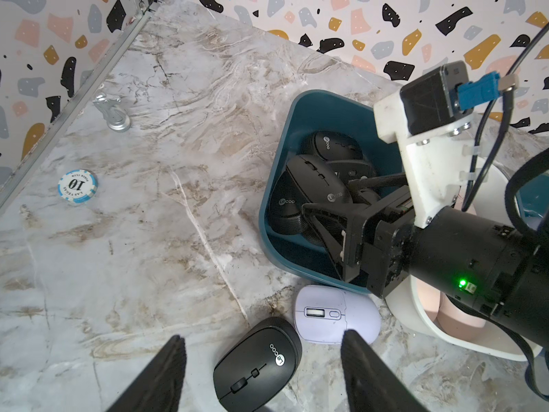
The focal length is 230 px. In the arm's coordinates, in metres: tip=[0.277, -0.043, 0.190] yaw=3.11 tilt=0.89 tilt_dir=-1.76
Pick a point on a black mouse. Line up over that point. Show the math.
Black mouse: pixel (257, 366)
Spot straight below the gripper: (229, 330)
Gap right in the picture ≈ 0.028 m
Gap up in the picture ≈ -0.029 m
Picture right, in the arm's axes = (cos(yaw), sin(yaw)) = (cos(3.11), sin(3.11)) = (-1.000, 0.032)
Picture up, in the arm's axes = (-sin(yaw), cos(yaw)) = (-0.032, -1.000)
Move = gap right × picture right + gap up × picture up = 0.028 × (-1.000, 0.032) + (-0.029) × (-0.032, -1.000) = (-0.027, 0.030) m
Goal = tip + move = (0.277, -0.043) + (-0.027, 0.030) = (0.250, -0.013) m
Length of the move = √((-0.027)² + 0.030²) = 0.040 m
Lined up before moving (within 0.02 m)? 0.040 ≥ 0.02, so no
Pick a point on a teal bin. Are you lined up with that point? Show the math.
Teal bin: pixel (322, 110)
Spot straight below the gripper: (229, 330)
Gap right in the picture ≈ 0.119 m
Gap up in the picture ≈ 0.274 m
Picture right, in the arm's axes = (cos(yaw), sin(yaw)) = (cos(3.11), sin(3.11)) = (-1.000, 0.032)
Picture up, in the arm's axes = (-sin(yaw), cos(yaw)) = (-0.032, -1.000)
Move = gap right × picture right + gap up × picture up = 0.119 × (-1.000, 0.032) + 0.274 × (-0.032, -1.000) = (-0.128, -0.270) m
Goal = tip + move = (0.277, -0.043) + (-0.128, -0.270) = (0.149, -0.313) m
Length of the move = √((-0.128)² + (-0.270)²) = 0.299 m
Lined up (within 0.02 m)? 0.299 ≥ 0.02, so no
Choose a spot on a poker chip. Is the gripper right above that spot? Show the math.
Poker chip: pixel (77, 185)
Spot straight below the gripper: (229, 330)
Gap right in the picture ≈ -0.192 m
Gap up in the picture ≈ 0.153 m
Picture right, in the arm's axes = (cos(yaw), sin(yaw)) = (cos(3.11), sin(3.11)) = (-1.000, 0.032)
Picture up, in the arm's axes = (-sin(yaw), cos(yaw)) = (-0.032, -1.000)
Move = gap right × picture right + gap up × picture up = -0.192 × (-1.000, 0.032) + 0.153 × (-0.032, -1.000) = (0.187, -0.159) m
Goal = tip + move = (0.277, -0.043) + (0.187, -0.159) = (0.464, -0.202) m
Length of the move = √(0.187² + (-0.159)²) = 0.245 m
Lined up (within 0.02 m)? 0.245 ≥ 0.02, so no
